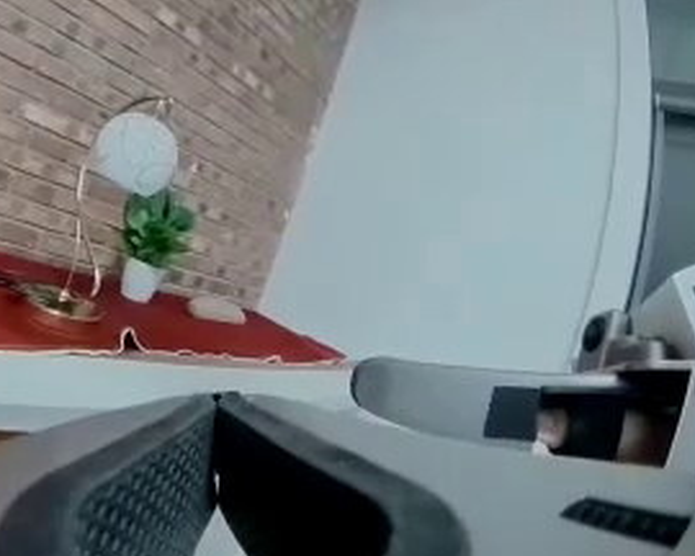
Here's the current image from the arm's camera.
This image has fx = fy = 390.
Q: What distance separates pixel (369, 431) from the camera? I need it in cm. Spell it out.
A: Nine centimetres
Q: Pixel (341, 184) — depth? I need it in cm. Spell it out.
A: One hundred forty-eight centimetres
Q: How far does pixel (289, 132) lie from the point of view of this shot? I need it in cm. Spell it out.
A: One hundred forty-one centimetres
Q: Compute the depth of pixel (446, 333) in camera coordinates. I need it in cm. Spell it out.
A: One hundred twenty-three centimetres
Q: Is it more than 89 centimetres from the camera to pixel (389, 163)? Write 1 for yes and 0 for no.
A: 1
